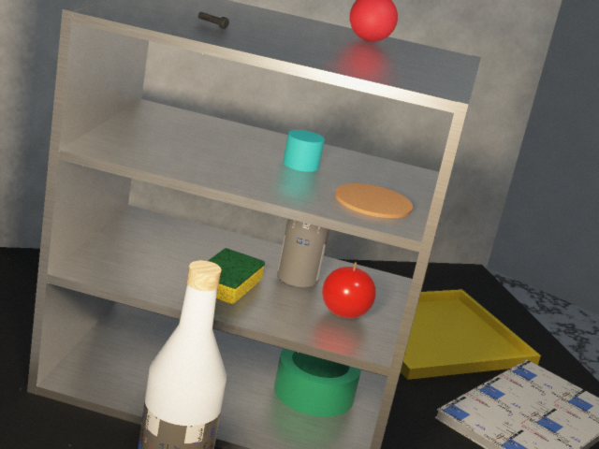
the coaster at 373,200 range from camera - 1.13m.
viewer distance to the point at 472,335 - 1.58m.
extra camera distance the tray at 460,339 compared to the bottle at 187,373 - 0.61m.
